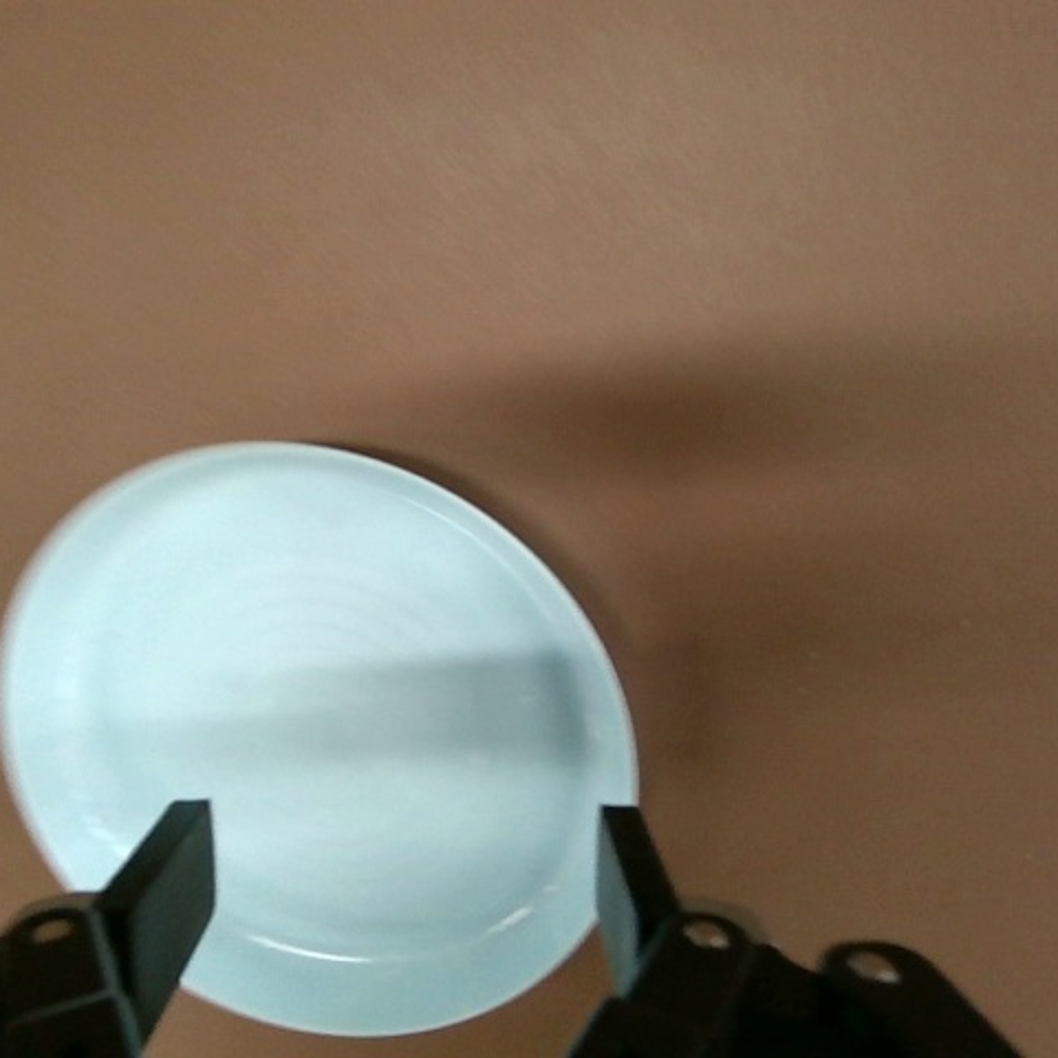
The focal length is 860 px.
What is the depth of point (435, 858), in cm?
25.9
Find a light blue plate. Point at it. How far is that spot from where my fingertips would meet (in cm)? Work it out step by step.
Where the fingertips would meet: pixel (412, 842), depth ≈ 16.4 cm
Light blue plate: pixel (289, 633), depth ≈ 24.9 cm
Forward = object depth - fingertip depth = 24.9 - 16.4 = 8.5 cm
Right of the fingertips ≈ -4.1 cm
Down from the fingertips ≈ -3.0 cm
Total distance = sqrt(forward^2 + right^2 + down^2) = sqrt(8.5^2 + (-4.1)^2 + (-3.0)^2) = 9.9 cm
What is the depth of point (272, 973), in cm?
27.2
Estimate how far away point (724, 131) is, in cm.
19.8
